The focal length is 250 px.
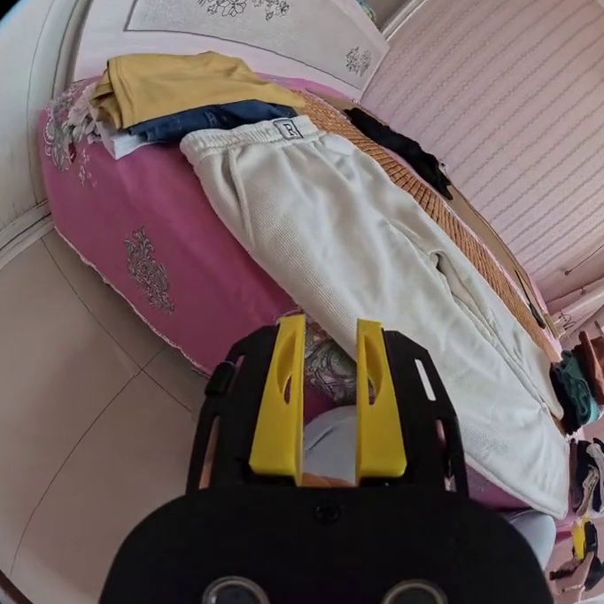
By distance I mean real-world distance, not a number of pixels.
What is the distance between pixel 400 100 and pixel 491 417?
7.447ft

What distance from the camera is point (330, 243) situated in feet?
0.926

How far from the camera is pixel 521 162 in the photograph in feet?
4.377

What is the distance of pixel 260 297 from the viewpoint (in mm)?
282

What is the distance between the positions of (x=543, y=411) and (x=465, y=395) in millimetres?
375

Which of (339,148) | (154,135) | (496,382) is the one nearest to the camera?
(154,135)

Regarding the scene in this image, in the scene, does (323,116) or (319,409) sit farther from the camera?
(323,116)

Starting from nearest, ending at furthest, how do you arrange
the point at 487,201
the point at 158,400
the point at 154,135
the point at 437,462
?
1. the point at 437,462
2. the point at 154,135
3. the point at 158,400
4. the point at 487,201

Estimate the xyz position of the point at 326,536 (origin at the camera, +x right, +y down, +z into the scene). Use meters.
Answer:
(0.003, 0.049, 0.038)

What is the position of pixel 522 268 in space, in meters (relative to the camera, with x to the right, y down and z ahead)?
(1.905, -0.327, 1.628)

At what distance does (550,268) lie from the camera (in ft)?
5.310

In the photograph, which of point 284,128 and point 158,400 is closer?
point 284,128

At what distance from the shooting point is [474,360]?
33.4 centimetres

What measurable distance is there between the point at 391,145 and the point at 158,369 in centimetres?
129.5

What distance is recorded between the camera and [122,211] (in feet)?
1.004

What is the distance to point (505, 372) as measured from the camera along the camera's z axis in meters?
0.364

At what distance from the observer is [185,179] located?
27.8 cm

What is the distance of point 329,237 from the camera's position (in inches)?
11.25

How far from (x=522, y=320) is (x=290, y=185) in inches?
40.44

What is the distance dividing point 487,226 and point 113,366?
7.510ft

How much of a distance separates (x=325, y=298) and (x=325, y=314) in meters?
0.017

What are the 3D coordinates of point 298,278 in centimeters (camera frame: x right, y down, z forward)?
(-0.3, -2.3, 24.9)

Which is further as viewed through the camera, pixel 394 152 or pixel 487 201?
pixel 487 201
